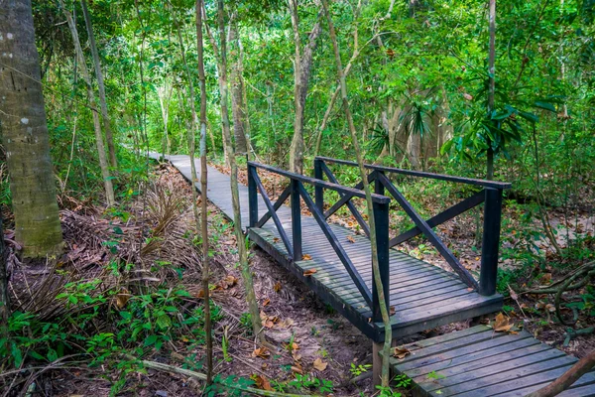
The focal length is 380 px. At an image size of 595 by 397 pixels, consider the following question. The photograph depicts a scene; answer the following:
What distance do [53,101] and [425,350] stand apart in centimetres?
678

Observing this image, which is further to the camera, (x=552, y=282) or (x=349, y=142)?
(x=349, y=142)

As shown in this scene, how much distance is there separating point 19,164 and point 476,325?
4171mm

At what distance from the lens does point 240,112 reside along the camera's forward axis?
13633 millimetres

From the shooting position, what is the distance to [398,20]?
7.98 metres

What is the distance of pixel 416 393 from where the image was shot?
2562 millimetres

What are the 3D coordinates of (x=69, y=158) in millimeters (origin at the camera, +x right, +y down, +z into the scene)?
(-3396, -599, 5715)

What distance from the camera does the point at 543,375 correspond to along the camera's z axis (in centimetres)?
257

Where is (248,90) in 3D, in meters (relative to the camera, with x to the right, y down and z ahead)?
(-1.80, -3.95, 14.08)

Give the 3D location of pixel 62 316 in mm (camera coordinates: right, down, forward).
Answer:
(-1797, 901, 2936)

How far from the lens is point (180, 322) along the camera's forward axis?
337 centimetres

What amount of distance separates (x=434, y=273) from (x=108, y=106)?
21.2ft

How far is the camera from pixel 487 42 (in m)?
5.43

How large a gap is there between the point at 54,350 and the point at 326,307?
268 cm

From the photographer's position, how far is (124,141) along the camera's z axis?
8.45 metres

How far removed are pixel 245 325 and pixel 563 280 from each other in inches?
118

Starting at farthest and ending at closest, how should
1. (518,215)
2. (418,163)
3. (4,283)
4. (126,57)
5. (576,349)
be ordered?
(418,163), (126,57), (518,215), (576,349), (4,283)

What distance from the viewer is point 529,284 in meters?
4.20

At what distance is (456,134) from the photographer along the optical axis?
4.87m

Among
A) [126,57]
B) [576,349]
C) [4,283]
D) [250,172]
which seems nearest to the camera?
[4,283]

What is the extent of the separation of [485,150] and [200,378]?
3.58 meters

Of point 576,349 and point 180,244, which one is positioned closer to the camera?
point 576,349

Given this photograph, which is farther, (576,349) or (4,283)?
(576,349)
